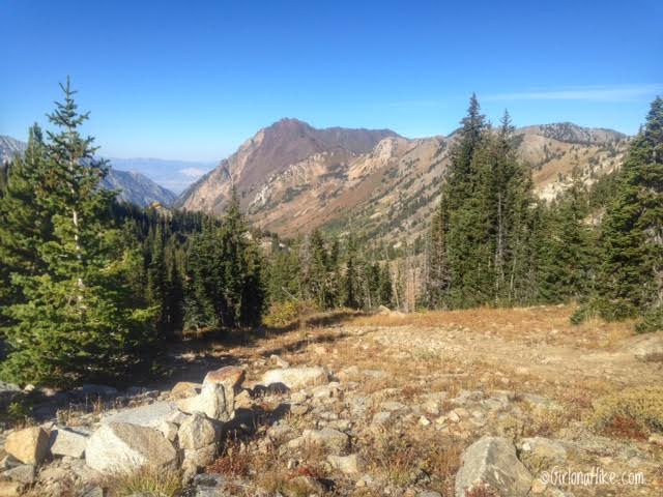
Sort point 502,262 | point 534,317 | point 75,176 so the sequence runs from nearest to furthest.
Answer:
point 75,176, point 534,317, point 502,262

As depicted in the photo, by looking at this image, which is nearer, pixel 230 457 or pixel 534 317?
pixel 230 457

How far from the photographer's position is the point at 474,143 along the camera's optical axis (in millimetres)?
47562

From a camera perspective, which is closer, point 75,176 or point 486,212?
point 75,176

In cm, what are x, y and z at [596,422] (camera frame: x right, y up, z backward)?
(563, -371, -855)

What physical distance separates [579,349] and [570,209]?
27015 mm

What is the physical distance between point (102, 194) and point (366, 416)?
13931 mm

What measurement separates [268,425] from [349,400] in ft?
8.77

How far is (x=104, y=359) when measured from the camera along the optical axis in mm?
15242

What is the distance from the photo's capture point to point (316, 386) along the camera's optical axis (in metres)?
13.0

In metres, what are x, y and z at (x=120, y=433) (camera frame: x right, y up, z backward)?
(-3.61, -3.16, -6.88)

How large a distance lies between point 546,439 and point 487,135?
4739 centimetres

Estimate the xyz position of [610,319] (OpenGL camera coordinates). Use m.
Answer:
(15.31, -3.89, -22.03)

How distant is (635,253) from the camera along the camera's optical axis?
24625mm

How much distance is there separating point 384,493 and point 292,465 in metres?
1.74

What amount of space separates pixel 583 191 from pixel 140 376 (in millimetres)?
44376

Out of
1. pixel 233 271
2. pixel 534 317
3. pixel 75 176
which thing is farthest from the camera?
pixel 233 271

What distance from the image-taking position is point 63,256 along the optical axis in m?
15.1

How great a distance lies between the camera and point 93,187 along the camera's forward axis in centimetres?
1673

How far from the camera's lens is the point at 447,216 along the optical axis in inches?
2111

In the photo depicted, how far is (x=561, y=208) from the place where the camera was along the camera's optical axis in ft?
138

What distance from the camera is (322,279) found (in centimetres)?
6650

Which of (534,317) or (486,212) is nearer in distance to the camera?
(534,317)
